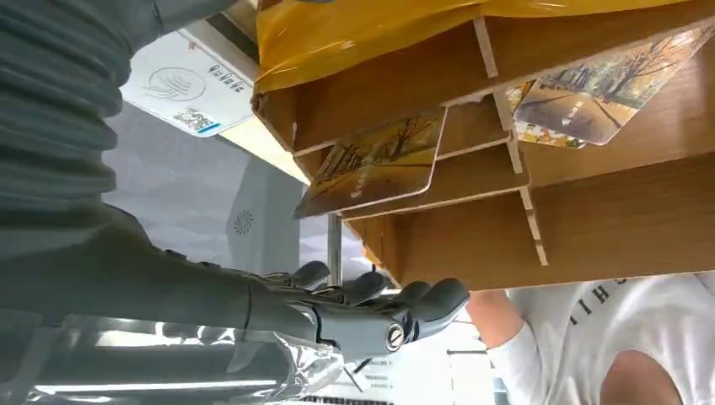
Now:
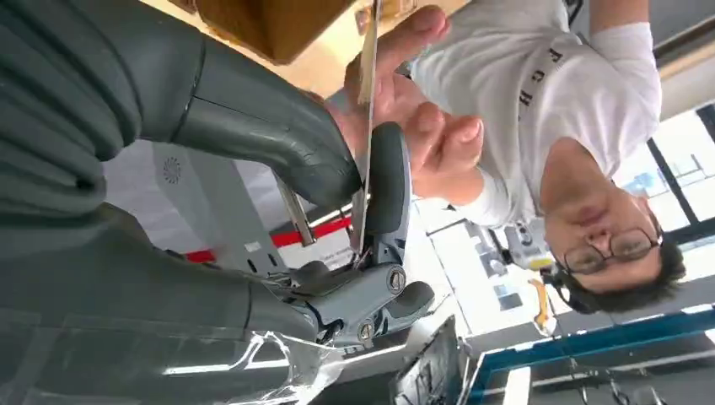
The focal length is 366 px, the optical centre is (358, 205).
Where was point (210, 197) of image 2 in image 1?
[266, 257]
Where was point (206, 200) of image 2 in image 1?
[262, 259]
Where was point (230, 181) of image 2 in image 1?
[288, 247]
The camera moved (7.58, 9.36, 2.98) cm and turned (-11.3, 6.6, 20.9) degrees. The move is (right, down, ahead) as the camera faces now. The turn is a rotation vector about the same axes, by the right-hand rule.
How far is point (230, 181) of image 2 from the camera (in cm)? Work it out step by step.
In image 1: (288, 247)
Lens distortion: small
Without the rotation = (288, 247) rotated by (11.3, -6.6, -20.9) degrees = (252, 207)
Disparity in y = 207 − 181 = 26 px
Pixels from centre = 207 − 205 = 2 px
Depth = (focal length × move down − pixels from centre × move ahead) ÷ disparity = (366 × 9.36 − 2 × 2.98) ÷ 26 = (3425.76 − 5.96) ÷ 26 = 3419.8 ÷ 26 = 131.5 cm
